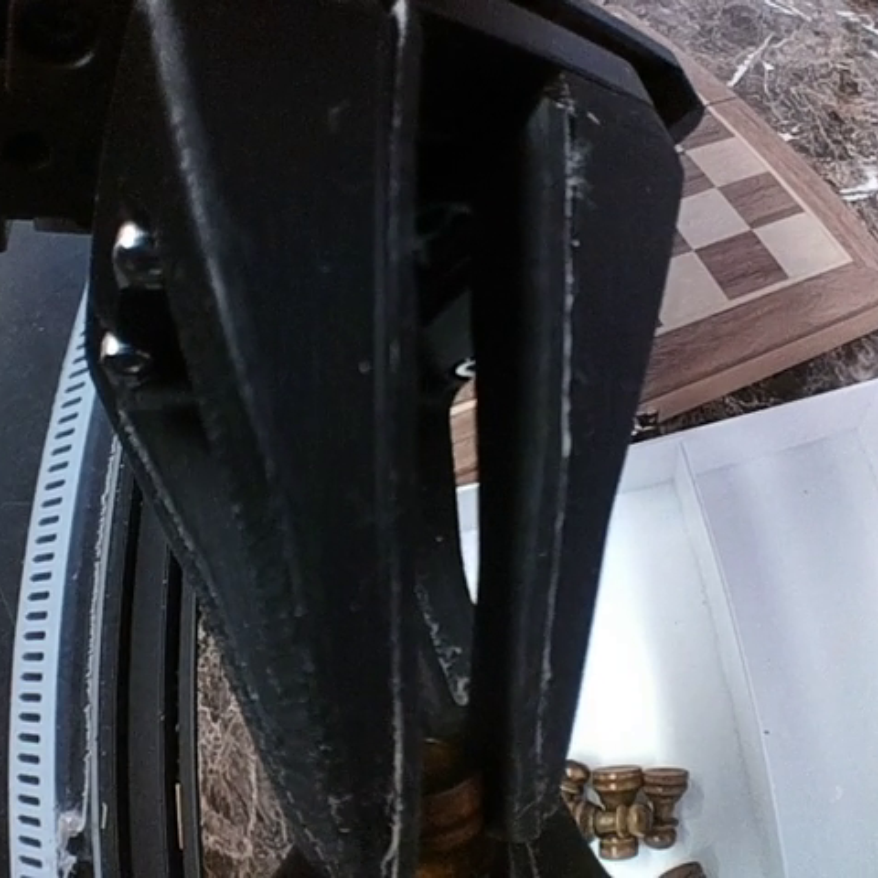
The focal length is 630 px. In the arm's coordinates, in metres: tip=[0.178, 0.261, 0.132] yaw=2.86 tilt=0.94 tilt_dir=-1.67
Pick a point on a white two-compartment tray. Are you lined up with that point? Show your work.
White two-compartment tray: pixel (814, 641)
Spot straight below the gripper: (441, 758)
Offset right in the picture ≈ 0.106 m
Offset up in the picture ≈ 0.025 m
Picture right, in the arm's axes = (cos(yaw), sin(yaw)) = (cos(2.86), sin(2.86)) = (-0.961, 0.278)
Picture up, in the arm's axes = (-sin(yaw), cos(yaw)) = (-0.278, -0.961)
Move = offset right × picture right + offset up × picture up = 0.106 × (-0.961, 0.278) + 0.025 × (-0.278, -0.961) = (-0.109, 0.005) m
Target = tip + move = (0.178, 0.261) + (-0.109, 0.005) = (0.069, 0.266) m
Distance to move = √((-0.109)² + 0.005²) = 0.109 m
Lined up (within 0.02 m)? 0.109 ≥ 0.02, so no
